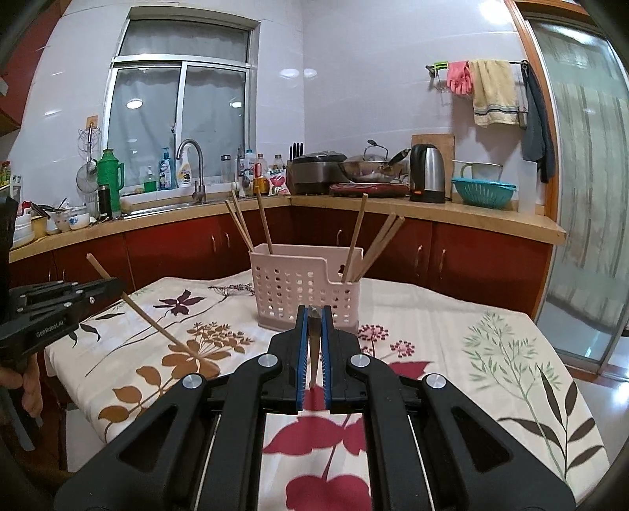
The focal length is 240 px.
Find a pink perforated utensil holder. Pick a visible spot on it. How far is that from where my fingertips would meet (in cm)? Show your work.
Where the fingertips would meet: at (316, 320), depth ≈ 12.9 cm
Pink perforated utensil holder: at (293, 277), depth ≈ 38.6 cm
Ahead = object depth − fingertip depth = 38.6 − 12.9 = 25.7 cm
Right of the fingertips ≈ -3.5 cm
Down from the fingertips ≈ 0.2 cm
Total distance = √(ahead² + right² + down²) = √(25.7² + (-3.5)² + 0.2²) = 25.9 cm
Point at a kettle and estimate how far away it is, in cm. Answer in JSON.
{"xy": [427, 160], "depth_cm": 78.9}
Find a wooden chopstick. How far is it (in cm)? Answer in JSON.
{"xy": [394, 229], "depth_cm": 30.2}
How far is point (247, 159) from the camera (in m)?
1.47
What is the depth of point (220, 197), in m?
1.47
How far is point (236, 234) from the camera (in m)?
1.03
